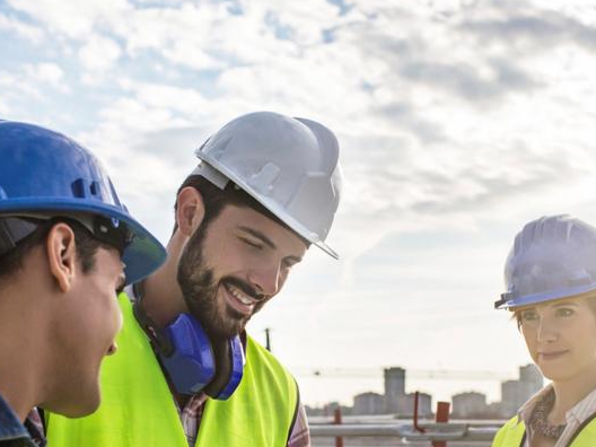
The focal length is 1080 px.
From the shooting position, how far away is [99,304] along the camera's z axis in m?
2.14

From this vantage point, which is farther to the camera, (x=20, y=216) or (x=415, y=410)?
(x=415, y=410)

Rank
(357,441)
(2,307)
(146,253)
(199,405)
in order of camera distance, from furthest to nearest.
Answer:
(357,441), (199,405), (146,253), (2,307)

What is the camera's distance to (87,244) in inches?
86.7

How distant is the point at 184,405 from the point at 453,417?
2265 cm

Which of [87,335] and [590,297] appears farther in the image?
[590,297]

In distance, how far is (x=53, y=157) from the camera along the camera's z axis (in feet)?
7.53

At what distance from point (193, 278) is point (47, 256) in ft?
4.45

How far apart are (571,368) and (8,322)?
2.80 meters

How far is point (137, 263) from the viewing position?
2.81 m

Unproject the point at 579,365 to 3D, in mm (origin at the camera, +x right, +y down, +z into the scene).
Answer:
(1119, 563, 4287)

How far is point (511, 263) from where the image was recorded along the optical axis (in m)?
4.80

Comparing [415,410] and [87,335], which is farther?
[415,410]

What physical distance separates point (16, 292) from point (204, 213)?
158 centimetres

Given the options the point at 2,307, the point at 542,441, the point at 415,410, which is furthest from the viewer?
the point at 415,410

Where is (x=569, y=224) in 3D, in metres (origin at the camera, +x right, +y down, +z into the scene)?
(1.22, 0.00, 4.85)

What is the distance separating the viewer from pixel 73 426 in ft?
9.85

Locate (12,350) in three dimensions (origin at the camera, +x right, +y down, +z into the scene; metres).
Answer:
(-0.54, 0.24, 2.05)

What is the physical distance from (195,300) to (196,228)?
0.28 metres

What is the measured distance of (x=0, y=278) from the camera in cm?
205

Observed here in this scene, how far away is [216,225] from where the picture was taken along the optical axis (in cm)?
356

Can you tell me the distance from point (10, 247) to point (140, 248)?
27.6 inches

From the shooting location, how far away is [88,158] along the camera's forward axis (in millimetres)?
2375
